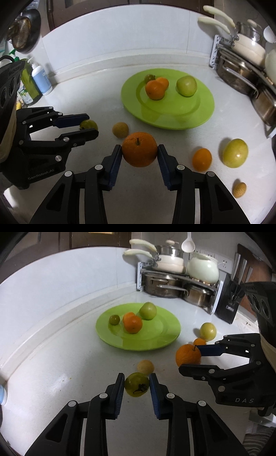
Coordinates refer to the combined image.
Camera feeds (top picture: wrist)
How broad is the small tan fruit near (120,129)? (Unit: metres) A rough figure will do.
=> It's about 0.03 metres across.
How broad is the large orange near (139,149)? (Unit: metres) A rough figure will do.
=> It's about 0.04 metres across.
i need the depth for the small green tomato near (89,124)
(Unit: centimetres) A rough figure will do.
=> Somewhere near 14 centimetres.
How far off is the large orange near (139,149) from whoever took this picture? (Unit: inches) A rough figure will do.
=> It's about 4 inches away.
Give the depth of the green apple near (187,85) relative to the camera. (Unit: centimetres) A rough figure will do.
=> Maybe 21 centimetres.
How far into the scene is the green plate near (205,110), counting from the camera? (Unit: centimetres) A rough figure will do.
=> It's about 19 centimetres away.
